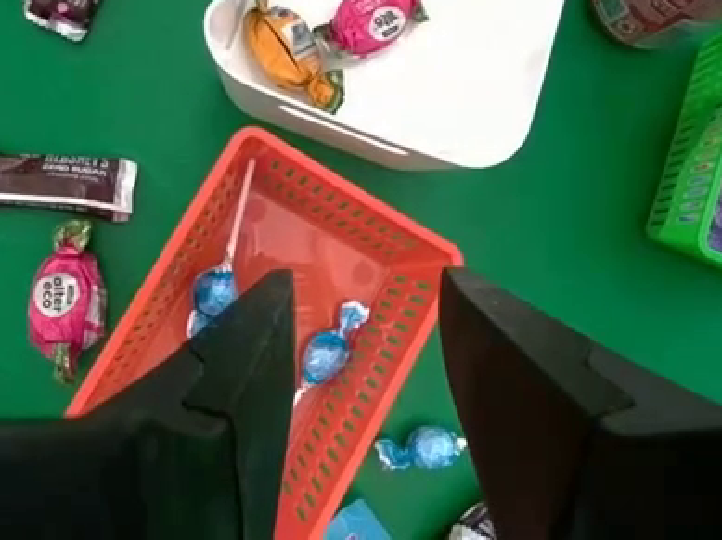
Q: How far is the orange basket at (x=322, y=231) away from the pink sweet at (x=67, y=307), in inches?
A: Just about 4.9 in.
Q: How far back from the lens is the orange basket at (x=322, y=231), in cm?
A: Depth: 30.7 cm.
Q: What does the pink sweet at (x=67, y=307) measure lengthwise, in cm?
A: It's 7.2 cm long.
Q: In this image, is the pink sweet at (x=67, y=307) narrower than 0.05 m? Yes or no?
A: Yes.
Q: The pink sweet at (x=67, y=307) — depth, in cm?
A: I'd say 27.2 cm.
